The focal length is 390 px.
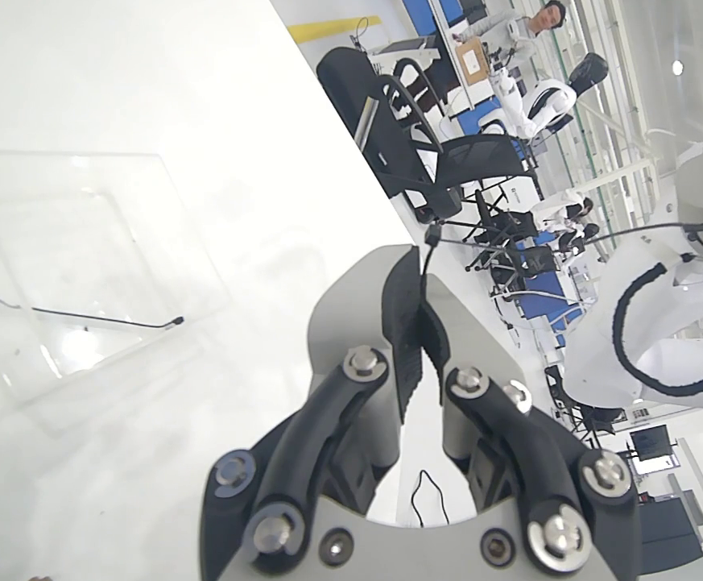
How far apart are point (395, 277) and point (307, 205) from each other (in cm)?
32.6

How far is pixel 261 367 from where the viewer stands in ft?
0.951

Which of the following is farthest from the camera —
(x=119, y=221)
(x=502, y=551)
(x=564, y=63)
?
(x=564, y=63)

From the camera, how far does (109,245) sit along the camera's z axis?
0.755ft

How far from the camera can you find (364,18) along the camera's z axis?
3179 mm

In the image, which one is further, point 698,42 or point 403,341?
point 698,42

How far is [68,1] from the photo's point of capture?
0.253 meters

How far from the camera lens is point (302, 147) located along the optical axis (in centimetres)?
45.5

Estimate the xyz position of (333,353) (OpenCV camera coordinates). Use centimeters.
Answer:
(-0.4, 1.6, 10.0)

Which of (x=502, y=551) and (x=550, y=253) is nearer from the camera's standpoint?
(x=502, y=551)

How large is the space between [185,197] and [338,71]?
3.110 feet

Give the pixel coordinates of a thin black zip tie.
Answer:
(428, 240)

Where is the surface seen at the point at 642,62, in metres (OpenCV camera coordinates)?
(3.442, -2.752, 3.909)

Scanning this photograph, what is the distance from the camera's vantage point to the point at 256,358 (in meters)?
0.289

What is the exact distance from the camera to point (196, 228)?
284 millimetres

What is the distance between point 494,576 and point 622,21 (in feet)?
18.693

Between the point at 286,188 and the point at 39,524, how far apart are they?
0.307m

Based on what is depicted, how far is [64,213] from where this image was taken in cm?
21.5
